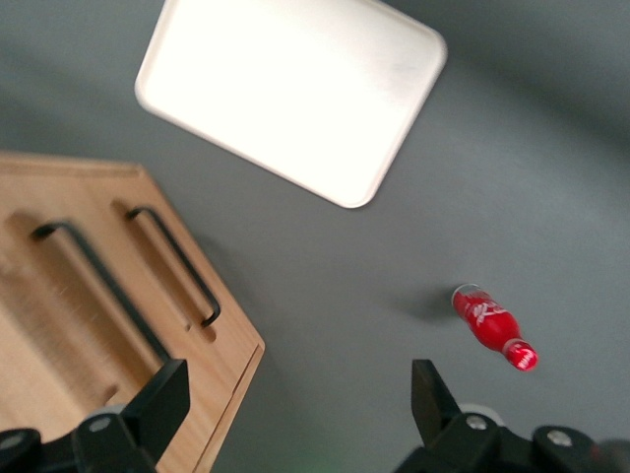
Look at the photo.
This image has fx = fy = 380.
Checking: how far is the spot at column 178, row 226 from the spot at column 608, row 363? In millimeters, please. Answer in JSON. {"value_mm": 709}
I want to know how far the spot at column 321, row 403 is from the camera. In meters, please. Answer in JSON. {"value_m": 0.633}
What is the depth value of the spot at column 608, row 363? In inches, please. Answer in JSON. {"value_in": 23.4}
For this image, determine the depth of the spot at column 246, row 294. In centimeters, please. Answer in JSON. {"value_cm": 60.9}
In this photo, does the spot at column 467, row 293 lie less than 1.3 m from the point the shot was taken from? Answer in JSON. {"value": true}
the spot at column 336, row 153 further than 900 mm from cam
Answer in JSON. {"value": false}
